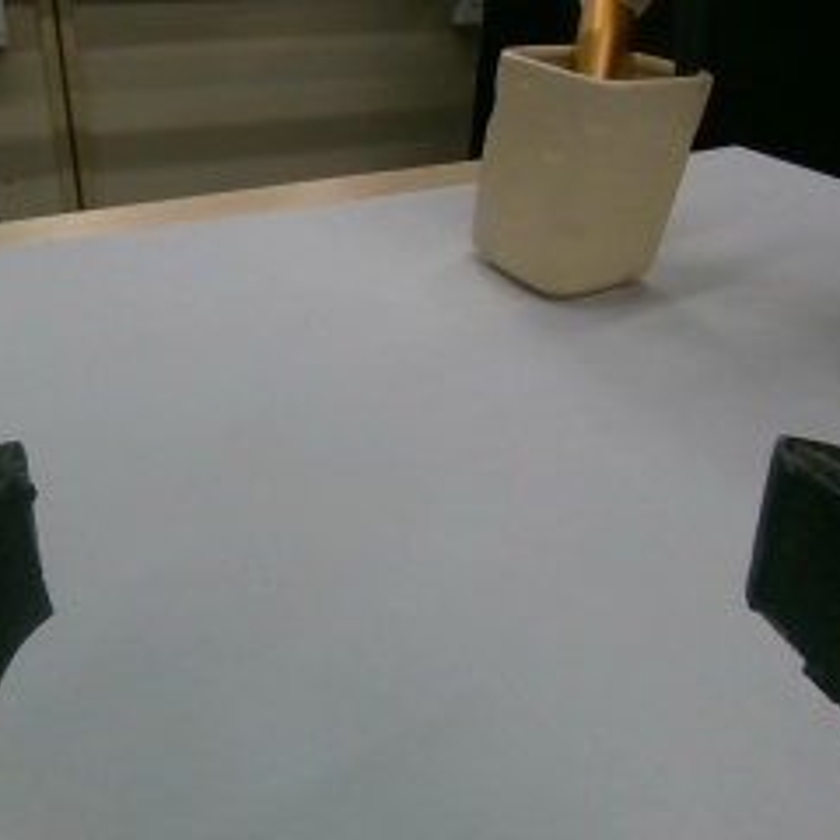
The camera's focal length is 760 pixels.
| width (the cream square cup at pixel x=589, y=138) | 0.10 metres |
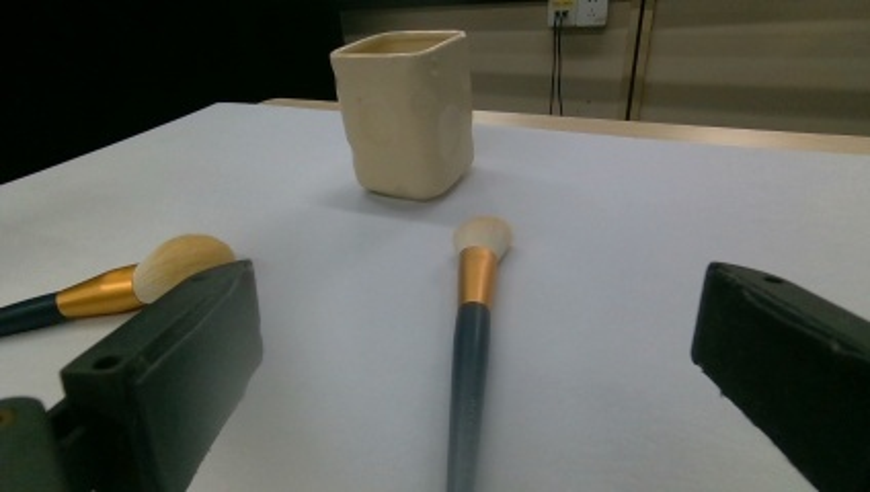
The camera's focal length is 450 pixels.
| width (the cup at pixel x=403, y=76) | 0.10 metres |
